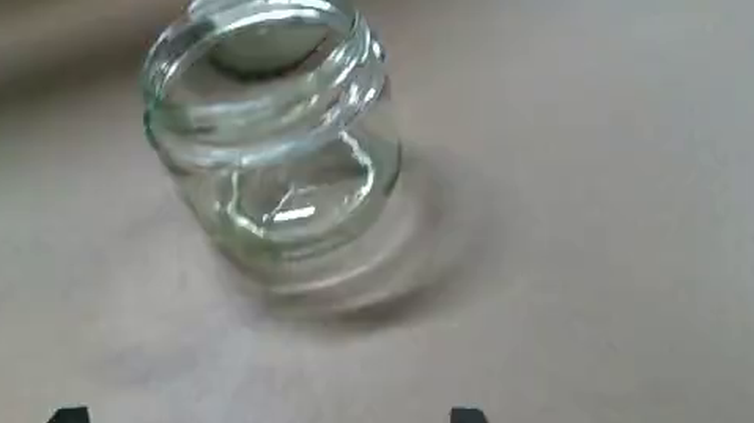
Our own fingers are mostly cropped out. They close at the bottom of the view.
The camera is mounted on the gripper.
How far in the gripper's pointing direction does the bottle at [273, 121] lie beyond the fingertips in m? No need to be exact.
approx. 0.04 m
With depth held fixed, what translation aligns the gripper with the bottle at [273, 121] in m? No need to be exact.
0.00 m left, 0.08 m up
